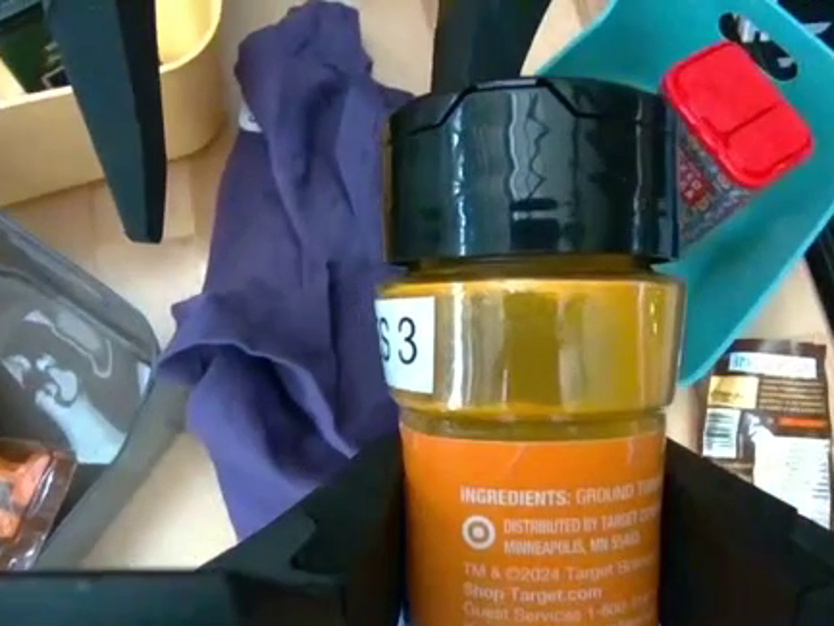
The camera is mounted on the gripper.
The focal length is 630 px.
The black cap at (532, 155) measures 2.1 centimetres across.
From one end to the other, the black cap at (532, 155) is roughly 3.8 centimetres.
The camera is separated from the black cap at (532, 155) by 7.5 centimetres.
